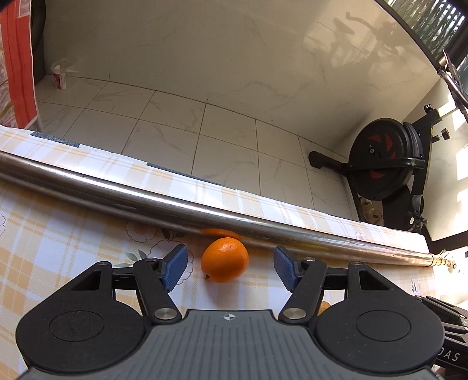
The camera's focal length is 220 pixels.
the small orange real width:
37 mm
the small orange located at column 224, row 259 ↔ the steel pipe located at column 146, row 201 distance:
76 mm
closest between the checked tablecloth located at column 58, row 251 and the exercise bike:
the checked tablecloth
